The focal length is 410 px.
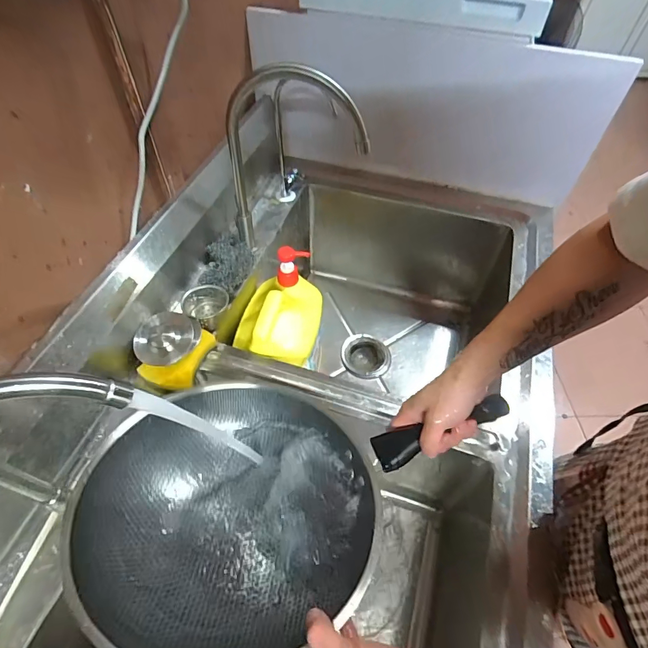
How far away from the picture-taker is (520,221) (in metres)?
0.801

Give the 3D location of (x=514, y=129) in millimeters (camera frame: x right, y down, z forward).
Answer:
(353, -361, 751)

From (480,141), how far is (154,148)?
1.935ft

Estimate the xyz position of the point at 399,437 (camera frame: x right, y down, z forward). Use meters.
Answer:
(0.093, 0.139, 0.498)

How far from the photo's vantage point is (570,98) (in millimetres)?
691

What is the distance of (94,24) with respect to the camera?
0.483 metres

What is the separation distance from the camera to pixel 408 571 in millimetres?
693

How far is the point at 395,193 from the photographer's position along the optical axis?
872 millimetres

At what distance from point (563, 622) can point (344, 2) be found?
0.937 meters

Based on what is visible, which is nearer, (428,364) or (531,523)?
(531,523)

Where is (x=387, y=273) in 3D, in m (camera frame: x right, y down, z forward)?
(0.179, -0.142, 1.143)

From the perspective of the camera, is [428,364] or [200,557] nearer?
[200,557]

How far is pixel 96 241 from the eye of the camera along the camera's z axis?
54.8 cm

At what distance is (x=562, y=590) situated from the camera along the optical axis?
1.431 ft

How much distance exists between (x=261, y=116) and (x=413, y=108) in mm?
310

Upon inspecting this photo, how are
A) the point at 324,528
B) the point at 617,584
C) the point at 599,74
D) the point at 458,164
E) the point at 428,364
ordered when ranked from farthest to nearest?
1. the point at 428,364
2. the point at 458,164
3. the point at 599,74
4. the point at 324,528
5. the point at 617,584

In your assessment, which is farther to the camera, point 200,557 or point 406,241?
point 406,241

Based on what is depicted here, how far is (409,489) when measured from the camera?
2.470ft

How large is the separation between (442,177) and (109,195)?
0.635 meters

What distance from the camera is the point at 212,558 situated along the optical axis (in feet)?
1.495

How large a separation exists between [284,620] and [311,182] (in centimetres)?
77.9

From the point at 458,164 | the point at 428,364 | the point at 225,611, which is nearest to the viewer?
the point at 225,611

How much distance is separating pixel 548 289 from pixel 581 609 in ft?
1.058
